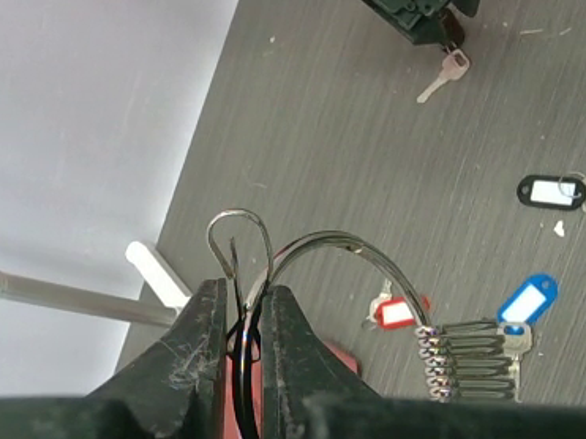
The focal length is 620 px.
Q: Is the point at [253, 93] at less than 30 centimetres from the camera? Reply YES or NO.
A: NO.
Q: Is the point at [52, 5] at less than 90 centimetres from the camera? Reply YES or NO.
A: YES.
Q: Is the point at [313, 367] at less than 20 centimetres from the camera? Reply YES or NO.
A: YES.
